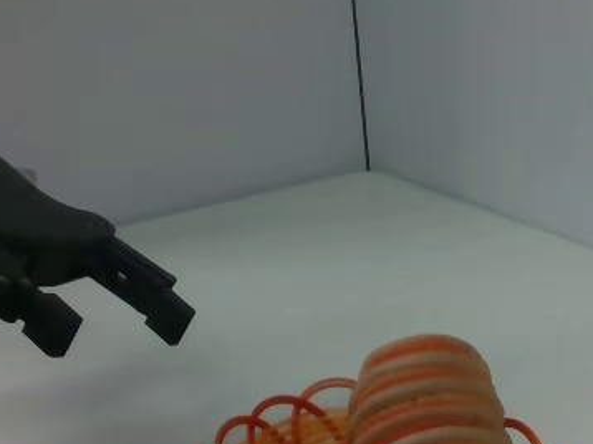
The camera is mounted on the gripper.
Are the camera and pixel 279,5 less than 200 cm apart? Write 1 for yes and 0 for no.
1

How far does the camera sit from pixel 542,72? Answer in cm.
Close to 73.1 cm.

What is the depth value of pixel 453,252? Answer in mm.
Roughly 705 mm.

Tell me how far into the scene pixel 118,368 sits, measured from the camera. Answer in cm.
Pixel 118,368 sits about 58.0 cm away.

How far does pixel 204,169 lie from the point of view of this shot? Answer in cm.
Somewhere near 94.7 cm.

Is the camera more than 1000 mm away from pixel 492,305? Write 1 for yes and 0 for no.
0

